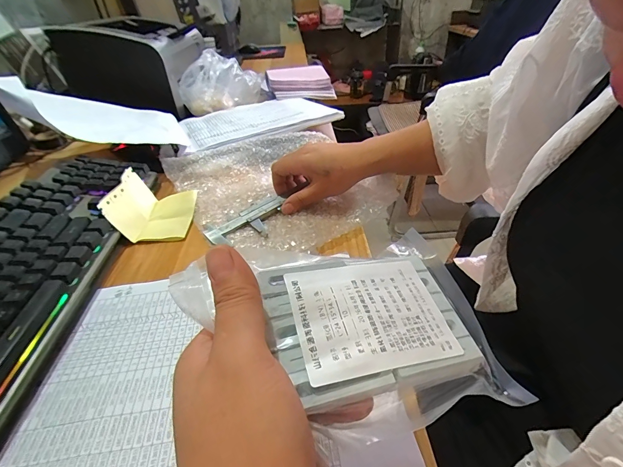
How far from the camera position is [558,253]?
0.21m

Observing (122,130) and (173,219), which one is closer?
(173,219)

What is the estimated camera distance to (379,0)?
1.95 metres

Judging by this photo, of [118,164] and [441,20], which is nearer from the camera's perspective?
[118,164]

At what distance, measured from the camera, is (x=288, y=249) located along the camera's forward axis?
354mm

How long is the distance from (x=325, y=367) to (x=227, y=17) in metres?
1.94

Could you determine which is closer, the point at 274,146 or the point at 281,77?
the point at 274,146

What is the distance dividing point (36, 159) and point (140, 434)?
24.27 inches

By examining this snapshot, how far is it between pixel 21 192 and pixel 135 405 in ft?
0.99

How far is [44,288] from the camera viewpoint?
0.28m

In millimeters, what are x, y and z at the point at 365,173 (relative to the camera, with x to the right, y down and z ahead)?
(67, -74, 397)

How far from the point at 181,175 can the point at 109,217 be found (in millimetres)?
143

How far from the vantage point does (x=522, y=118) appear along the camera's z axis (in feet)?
0.92

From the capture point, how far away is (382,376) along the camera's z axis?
14.2cm

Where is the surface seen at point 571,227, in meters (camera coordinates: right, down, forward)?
(0.170, -0.004, 0.211)

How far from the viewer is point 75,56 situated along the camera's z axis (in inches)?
27.46

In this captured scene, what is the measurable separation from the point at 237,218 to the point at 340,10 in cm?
209.3

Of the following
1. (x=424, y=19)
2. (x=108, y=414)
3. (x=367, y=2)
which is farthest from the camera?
(x=424, y=19)

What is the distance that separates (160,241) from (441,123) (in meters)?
0.36

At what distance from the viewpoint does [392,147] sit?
0.39 metres

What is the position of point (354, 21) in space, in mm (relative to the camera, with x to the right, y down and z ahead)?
(249, -1241, 1880)

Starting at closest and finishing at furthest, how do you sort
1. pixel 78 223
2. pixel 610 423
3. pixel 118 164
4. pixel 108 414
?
pixel 610 423, pixel 108 414, pixel 78 223, pixel 118 164

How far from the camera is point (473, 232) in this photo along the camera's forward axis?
0.56 metres
